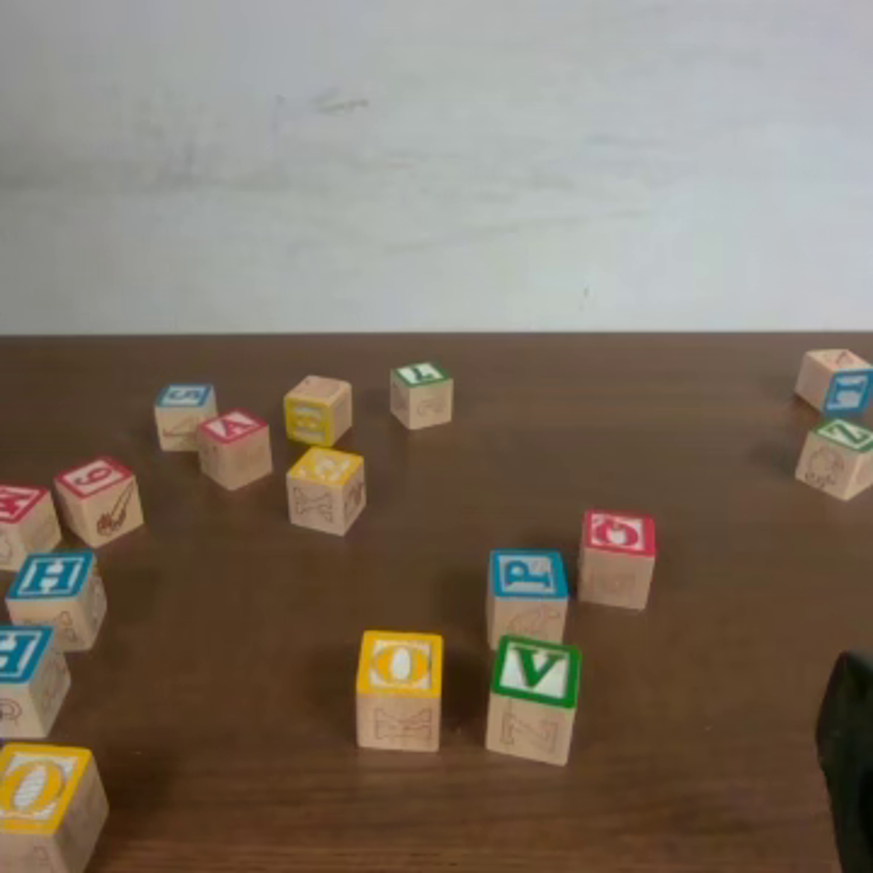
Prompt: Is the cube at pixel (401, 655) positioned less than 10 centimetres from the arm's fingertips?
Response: no

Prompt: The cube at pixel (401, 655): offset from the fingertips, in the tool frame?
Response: right: 0.7 centimetres, down: 12.6 centimetres and forward: 15.3 centimetres

